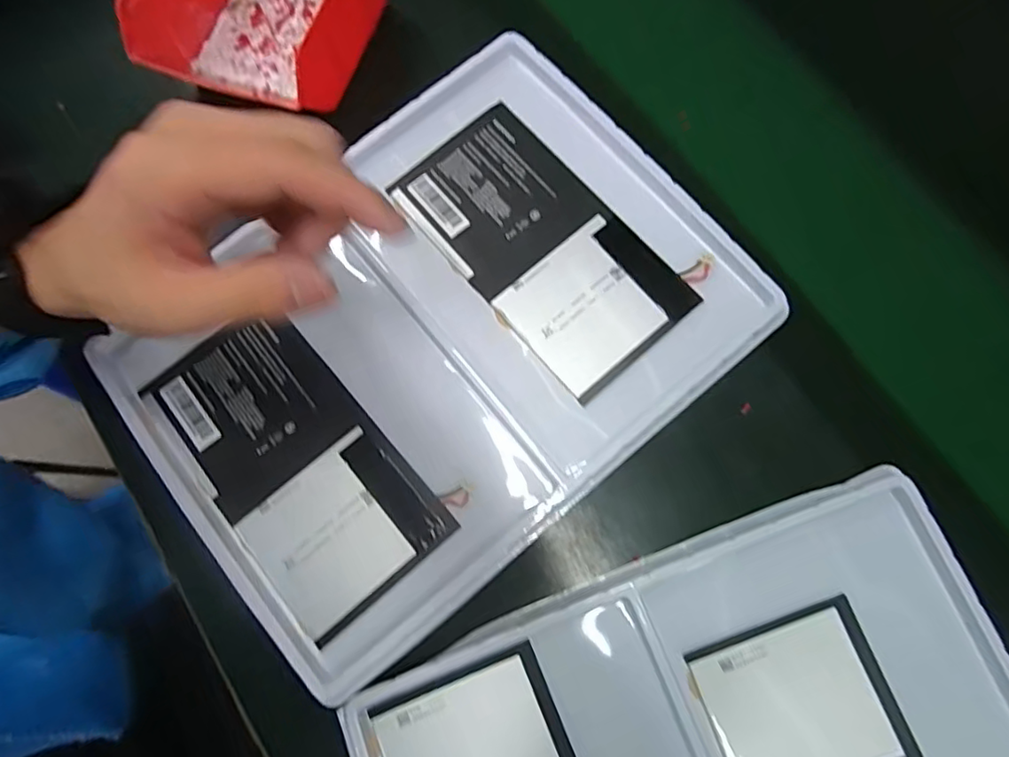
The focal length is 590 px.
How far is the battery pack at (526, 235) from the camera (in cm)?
33.8
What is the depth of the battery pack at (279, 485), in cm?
31.5
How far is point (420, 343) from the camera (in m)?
0.319
